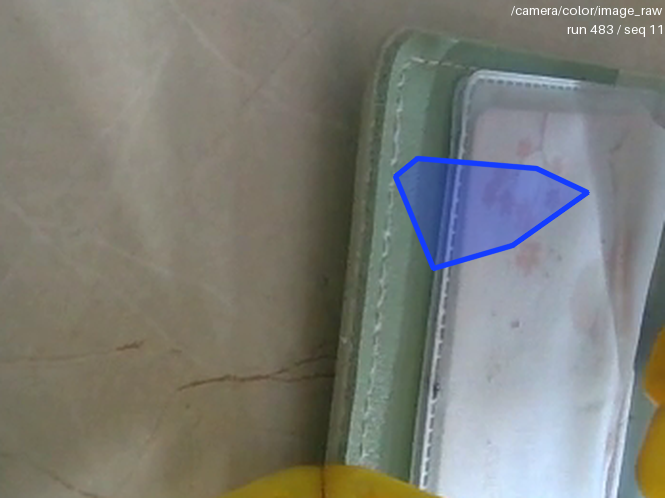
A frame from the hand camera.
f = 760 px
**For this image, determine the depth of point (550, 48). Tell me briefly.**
Depth: 120mm.

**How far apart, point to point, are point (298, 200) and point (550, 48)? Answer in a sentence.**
It comes to 54mm.

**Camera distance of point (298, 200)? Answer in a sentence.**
Its depth is about 92mm.

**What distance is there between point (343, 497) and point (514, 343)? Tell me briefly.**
Roughly 45mm.

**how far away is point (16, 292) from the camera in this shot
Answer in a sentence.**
That's 72mm.

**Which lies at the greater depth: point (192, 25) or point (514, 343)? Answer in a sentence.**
Point (514, 343) is the more distant one.

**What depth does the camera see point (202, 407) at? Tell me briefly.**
Roughly 89mm.

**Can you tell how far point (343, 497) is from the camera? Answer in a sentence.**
It's roughly 81mm from the lens.

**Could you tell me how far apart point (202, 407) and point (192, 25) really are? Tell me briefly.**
Around 44mm.

